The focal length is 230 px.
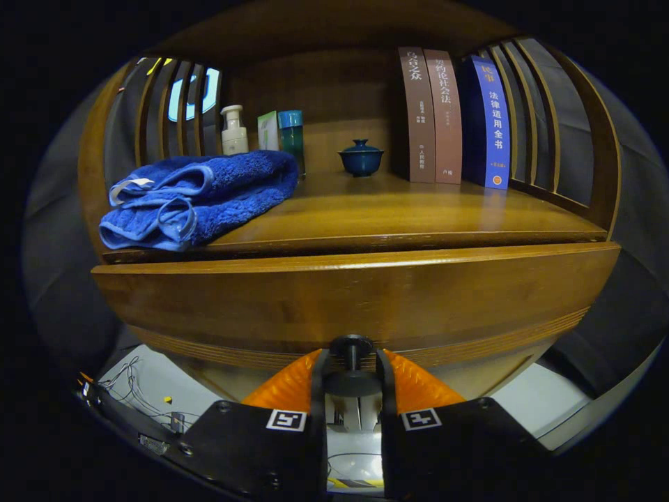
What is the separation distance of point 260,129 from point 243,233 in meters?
0.281

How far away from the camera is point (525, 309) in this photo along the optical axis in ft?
0.368

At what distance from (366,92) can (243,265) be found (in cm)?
44.4

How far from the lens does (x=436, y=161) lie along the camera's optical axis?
0.263 m

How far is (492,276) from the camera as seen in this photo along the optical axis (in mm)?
103

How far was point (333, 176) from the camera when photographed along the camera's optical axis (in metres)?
0.364

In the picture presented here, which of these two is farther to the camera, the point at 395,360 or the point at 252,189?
the point at 252,189

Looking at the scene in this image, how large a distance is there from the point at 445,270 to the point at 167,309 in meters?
0.187

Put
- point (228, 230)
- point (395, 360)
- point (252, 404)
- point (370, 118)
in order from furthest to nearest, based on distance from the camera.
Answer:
point (370, 118), point (228, 230), point (395, 360), point (252, 404)

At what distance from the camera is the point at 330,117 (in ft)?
1.234

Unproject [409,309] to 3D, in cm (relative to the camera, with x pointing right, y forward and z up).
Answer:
(4.0, 11.6, -3.7)

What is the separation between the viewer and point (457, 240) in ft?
0.382

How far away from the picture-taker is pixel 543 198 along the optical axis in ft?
0.649

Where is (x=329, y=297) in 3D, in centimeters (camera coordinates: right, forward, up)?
(-0.3, 11.5, -2.7)

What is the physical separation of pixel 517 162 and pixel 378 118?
0.271m

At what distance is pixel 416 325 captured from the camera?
12.1 cm

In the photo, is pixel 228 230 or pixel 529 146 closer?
pixel 228 230

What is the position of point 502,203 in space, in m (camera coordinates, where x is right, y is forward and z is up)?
(0.164, 0.177, 0.057)

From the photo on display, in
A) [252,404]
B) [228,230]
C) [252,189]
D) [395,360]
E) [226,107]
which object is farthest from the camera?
[226,107]

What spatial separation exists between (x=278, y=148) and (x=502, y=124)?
34.0cm

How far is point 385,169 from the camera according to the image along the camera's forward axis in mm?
412

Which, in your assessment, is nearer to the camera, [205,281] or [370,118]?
[205,281]

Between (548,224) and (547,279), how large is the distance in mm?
59
